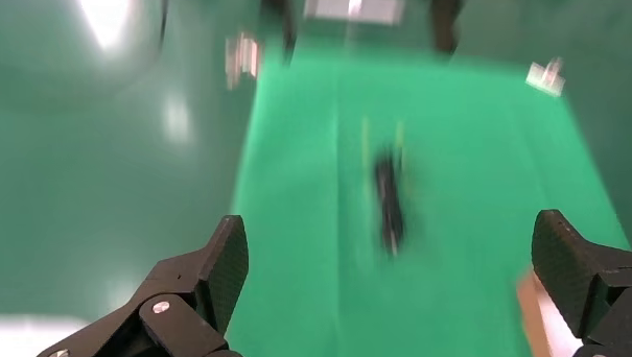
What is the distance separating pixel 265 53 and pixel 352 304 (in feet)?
1.510

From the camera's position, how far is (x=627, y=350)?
0.076 m

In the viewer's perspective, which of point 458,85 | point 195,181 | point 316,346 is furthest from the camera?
point 458,85

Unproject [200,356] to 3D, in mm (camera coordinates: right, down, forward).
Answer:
(-21, 33, 86)

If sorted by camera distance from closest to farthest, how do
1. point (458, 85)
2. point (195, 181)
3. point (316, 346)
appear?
point (316, 346)
point (195, 181)
point (458, 85)

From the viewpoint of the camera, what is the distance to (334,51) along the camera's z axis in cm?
81.9

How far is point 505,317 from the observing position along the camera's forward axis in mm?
540

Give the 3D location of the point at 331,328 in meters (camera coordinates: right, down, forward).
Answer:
(0.019, 0.172, 0.515)

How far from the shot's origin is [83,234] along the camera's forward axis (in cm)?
56.0

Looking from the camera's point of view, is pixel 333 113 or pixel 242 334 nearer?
pixel 242 334

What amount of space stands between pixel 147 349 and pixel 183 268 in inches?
0.96

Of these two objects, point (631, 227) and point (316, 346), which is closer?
point (316, 346)

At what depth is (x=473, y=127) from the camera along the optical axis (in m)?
0.739

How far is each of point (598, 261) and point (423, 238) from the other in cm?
50.1

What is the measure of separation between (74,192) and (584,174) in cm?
74.3

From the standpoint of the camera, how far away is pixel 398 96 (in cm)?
76.3

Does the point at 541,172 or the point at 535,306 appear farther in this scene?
the point at 541,172

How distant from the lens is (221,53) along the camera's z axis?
0.782 metres

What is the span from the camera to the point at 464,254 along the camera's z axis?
1.936ft

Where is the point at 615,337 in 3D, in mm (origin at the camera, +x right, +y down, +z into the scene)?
(57, 30, 80)

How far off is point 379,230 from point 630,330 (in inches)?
20.53

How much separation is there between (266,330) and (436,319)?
20.1 cm

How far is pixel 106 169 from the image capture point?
24.39 inches
